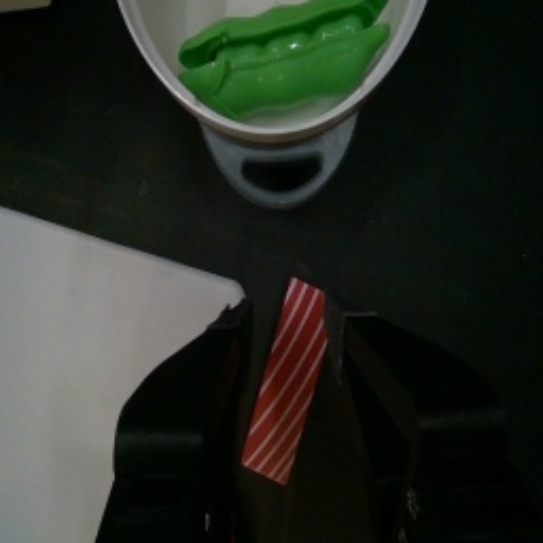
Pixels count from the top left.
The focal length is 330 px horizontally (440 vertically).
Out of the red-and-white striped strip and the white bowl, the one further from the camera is the red-and-white striped strip.
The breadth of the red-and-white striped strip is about 1 in.
